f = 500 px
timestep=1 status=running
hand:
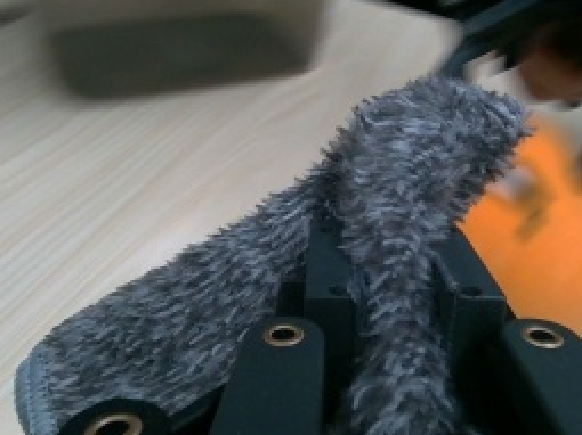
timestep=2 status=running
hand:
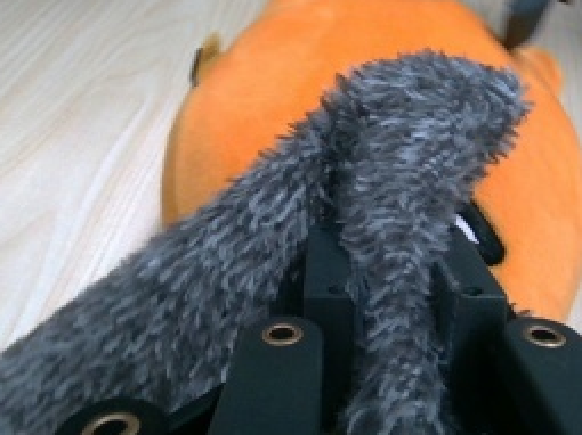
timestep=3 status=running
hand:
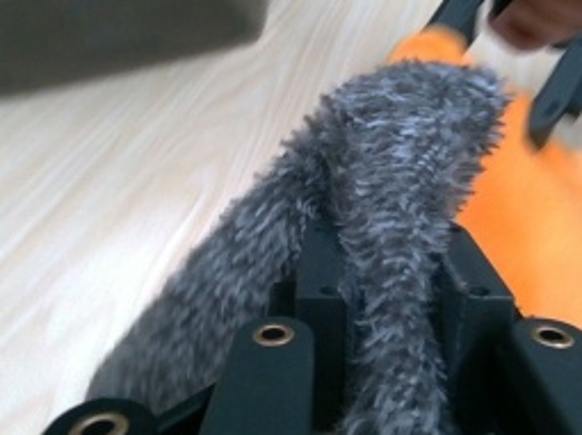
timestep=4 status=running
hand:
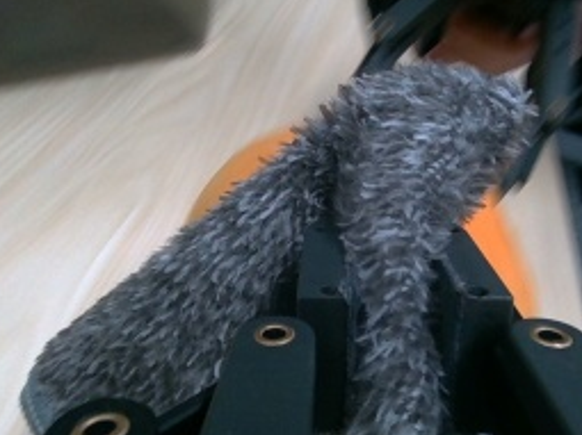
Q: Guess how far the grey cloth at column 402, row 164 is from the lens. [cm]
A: 9.3
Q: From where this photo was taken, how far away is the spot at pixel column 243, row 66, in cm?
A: 34.8
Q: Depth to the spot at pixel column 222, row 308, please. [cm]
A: 9.3
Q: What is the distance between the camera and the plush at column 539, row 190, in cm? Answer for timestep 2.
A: 12.0
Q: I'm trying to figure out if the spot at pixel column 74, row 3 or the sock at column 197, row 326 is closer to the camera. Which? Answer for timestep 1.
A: sock at column 197, row 326
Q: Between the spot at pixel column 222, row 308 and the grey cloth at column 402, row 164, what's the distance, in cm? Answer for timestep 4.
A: 4.3
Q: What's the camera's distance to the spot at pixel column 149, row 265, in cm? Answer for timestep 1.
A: 24.9
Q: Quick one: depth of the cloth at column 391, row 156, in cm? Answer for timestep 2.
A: 9.6
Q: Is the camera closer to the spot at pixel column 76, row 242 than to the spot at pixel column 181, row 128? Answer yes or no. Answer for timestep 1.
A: Yes.
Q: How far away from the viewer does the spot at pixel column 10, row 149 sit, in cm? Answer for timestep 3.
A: 27.2
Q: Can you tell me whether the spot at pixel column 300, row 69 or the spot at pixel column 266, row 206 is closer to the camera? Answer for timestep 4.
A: spot at pixel column 266, row 206
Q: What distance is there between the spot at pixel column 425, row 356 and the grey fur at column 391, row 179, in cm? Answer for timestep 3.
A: 3.4
